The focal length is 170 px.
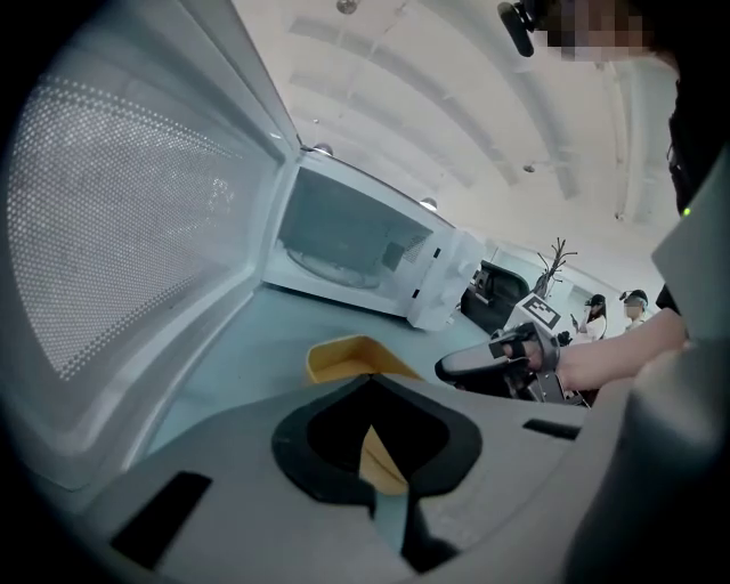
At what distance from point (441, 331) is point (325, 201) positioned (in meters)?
0.520

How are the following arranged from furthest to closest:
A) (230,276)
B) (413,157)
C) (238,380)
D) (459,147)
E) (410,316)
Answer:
(413,157) → (459,147) → (410,316) → (230,276) → (238,380)

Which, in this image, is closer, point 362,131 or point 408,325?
point 408,325

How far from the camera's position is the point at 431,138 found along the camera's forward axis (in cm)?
302.0

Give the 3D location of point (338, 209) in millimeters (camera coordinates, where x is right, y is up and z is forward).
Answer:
(-88, 243, 490)

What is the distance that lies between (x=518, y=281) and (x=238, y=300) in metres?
0.859

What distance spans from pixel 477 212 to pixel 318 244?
17.120 ft

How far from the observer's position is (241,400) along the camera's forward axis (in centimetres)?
11.9

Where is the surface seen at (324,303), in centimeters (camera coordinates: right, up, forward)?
(-8.7, -3.0, 34.3)

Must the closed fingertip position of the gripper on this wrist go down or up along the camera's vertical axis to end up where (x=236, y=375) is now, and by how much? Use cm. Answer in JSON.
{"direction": "down", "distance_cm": 3.3}

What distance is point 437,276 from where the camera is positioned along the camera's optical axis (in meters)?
0.358

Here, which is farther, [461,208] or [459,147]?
[461,208]

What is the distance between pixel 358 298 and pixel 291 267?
147 millimetres

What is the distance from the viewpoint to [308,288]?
0.315 metres

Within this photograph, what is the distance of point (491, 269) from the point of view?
2.171ft

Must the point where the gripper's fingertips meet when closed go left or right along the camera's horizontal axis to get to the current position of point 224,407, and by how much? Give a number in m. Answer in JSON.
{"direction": "left", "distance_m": 0.130}

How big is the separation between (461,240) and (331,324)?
0.306 metres

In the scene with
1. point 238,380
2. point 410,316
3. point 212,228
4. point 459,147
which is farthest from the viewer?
point 459,147

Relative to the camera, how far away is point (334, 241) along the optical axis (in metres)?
0.532

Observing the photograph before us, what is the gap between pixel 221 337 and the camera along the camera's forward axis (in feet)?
0.533

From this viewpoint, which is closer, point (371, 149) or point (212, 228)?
point (212, 228)

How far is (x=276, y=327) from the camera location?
22.4cm

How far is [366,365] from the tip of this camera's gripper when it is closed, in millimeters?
131

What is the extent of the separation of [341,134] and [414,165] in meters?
2.207

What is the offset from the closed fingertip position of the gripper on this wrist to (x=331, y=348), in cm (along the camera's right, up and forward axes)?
(-4.9, -1.4, 7.8)

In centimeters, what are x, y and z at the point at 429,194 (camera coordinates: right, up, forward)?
(195.9, 300.5, 487.2)

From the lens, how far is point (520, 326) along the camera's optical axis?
0.546 ft
